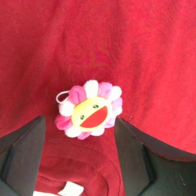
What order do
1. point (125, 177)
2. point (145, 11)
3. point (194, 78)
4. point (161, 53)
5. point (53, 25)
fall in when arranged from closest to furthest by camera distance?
1. point (125, 177)
2. point (53, 25)
3. point (145, 11)
4. point (161, 53)
5. point (194, 78)

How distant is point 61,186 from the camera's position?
0.208 m

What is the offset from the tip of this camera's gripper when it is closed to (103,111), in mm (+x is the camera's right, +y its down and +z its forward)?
(21, -5, 20)

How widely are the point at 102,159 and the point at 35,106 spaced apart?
0.338 ft

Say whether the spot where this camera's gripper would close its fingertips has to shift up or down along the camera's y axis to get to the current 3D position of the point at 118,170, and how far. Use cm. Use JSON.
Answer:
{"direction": "down", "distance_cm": 7.3}

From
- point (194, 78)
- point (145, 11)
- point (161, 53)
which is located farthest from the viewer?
point (194, 78)

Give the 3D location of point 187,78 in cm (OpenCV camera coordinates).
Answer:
(10.2, -2.3, 21.0)

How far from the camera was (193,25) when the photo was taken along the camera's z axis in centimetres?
18.7

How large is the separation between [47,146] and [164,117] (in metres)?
0.140

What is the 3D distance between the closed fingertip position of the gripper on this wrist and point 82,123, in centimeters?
1.8

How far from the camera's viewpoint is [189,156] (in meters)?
0.067

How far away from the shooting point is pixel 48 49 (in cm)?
14.4

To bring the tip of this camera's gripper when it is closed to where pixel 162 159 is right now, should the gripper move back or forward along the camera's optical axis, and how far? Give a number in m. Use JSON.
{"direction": "back", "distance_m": 0.087}

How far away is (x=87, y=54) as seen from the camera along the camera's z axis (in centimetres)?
15.8

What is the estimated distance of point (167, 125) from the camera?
227 mm

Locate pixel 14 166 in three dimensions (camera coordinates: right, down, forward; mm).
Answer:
(-38, 31, 76)

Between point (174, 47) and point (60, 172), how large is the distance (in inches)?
7.13

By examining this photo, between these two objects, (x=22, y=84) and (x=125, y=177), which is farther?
(x=22, y=84)

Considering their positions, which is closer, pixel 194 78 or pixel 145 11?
pixel 145 11

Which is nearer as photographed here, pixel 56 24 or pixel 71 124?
pixel 56 24

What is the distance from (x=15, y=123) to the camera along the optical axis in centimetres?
15.6

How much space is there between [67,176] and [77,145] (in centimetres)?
4.2

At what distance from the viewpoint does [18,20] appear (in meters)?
0.131

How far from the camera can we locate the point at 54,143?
0.590 feet

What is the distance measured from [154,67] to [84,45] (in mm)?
80

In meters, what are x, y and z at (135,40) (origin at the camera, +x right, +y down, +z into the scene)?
(0.035, -0.054, 0.171)

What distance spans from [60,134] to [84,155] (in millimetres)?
40
